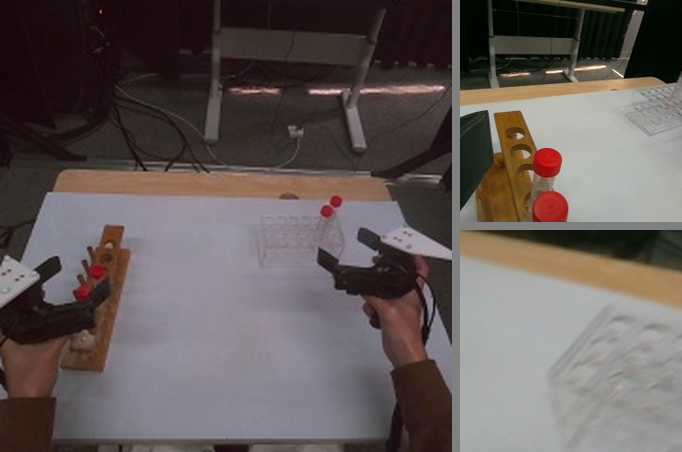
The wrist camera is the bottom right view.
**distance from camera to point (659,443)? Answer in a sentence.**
The camera is 270 millimeters from point (659,443).

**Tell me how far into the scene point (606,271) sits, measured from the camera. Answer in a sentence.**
The depth is 520 millimeters.

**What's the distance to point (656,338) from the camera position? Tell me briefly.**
Estimated at 266 millimeters.

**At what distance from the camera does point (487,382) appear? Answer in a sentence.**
It's roughly 359 millimeters from the lens.

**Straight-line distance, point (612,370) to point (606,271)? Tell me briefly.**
About 291 millimeters.

